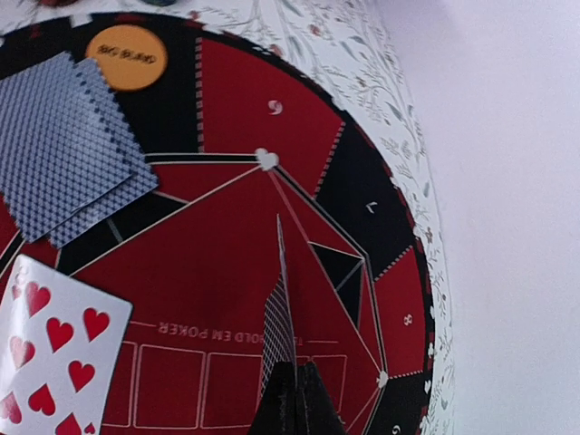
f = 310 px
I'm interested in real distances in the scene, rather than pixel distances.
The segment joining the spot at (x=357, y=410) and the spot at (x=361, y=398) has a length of 1.0 cm.
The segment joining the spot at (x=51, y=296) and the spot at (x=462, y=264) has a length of 39.1 cm.
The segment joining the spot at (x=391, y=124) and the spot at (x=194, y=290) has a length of 27.1 cm.
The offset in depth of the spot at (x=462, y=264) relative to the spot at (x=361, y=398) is 12.3 cm.
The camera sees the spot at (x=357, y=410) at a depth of 20.7 cm.
